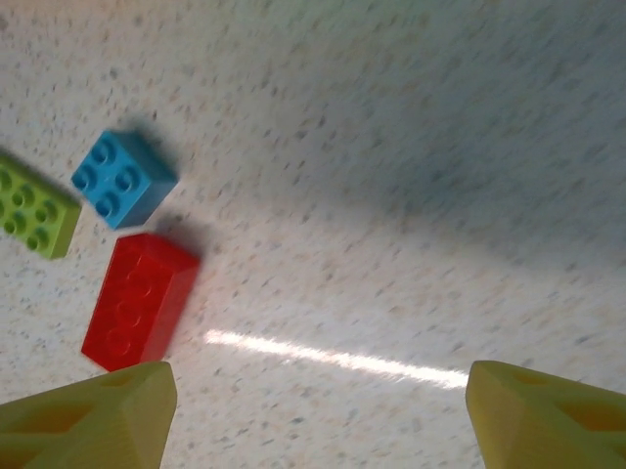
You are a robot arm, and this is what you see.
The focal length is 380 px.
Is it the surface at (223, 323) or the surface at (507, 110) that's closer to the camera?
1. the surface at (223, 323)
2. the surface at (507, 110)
2.
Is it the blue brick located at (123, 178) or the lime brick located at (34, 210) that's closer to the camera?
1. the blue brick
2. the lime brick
1.
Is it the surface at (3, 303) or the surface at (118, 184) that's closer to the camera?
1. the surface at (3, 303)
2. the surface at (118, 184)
2.
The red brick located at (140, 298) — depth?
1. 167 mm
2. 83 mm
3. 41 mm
1.
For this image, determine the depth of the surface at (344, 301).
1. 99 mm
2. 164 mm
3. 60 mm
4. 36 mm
2.
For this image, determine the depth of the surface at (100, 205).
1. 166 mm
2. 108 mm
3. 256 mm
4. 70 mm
1.
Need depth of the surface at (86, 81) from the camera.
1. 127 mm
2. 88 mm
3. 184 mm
3.
